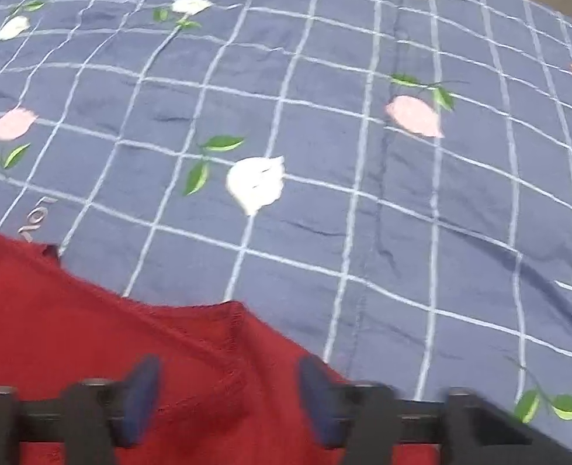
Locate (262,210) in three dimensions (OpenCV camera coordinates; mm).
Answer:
(-17, -16, 318)

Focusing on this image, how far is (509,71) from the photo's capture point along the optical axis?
39.5cm

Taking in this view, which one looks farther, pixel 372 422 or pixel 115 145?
pixel 115 145

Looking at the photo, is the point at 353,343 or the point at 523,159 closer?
the point at 353,343

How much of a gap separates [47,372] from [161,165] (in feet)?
0.604

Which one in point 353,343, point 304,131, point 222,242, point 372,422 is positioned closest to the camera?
point 372,422

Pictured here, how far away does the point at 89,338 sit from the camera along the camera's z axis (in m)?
0.253

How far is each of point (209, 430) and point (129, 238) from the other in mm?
156

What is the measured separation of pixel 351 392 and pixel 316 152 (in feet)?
0.864

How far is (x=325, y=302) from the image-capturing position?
0.937 feet

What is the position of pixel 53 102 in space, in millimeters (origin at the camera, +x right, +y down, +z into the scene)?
(-228, -135, 380)

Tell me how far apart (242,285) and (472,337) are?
0.160 meters

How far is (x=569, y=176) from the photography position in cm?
33.0

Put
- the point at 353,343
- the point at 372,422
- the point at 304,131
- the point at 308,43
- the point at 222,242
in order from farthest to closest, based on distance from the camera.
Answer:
the point at 308,43 → the point at 304,131 → the point at 222,242 → the point at 353,343 → the point at 372,422

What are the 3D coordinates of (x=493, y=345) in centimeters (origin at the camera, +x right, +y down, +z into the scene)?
(14.3, 7.3, 26.7)

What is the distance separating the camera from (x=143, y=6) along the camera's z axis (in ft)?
1.462

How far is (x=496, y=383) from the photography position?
252 millimetres

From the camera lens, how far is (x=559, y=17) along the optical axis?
0.471 meters

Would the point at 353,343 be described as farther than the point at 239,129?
No

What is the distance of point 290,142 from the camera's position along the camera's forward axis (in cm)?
34.4

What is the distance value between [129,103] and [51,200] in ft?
0.377

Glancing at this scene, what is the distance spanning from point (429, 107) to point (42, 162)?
0.348 metres

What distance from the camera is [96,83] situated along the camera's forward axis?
1.261 feet
